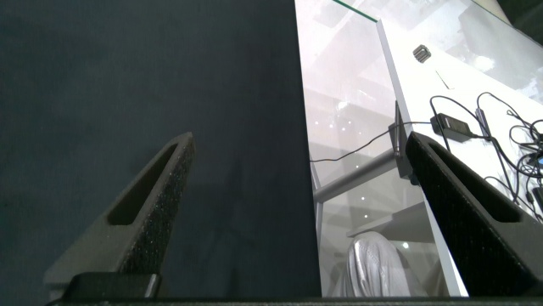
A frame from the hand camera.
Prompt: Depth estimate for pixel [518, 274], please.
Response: That's 6.5 cm.

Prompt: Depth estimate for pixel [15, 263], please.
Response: That's 25.8 cm.

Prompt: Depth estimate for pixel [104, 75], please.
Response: That's 37.3 cm.

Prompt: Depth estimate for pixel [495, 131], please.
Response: That's 87.9 cm.

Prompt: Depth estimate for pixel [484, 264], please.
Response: That's 7.5 cm.

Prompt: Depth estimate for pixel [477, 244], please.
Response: That's 7.8 cm.

